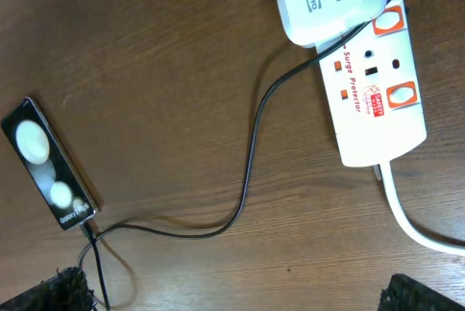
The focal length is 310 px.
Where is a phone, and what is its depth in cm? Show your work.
Pixel: (27, 129)
Edge pixels: (15, 109), (82, 222)
Size in pixels = sqrt((82 - 15)^2 + (222 - 109)^2) = 131 px
Real size: about 16.4 cm
Distance = focal length * real size / size in pixels = 310 * 16.4 / 131 = 38.8 cm
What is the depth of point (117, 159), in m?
0.365
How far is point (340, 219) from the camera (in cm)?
29.6
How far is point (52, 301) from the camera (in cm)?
7.7
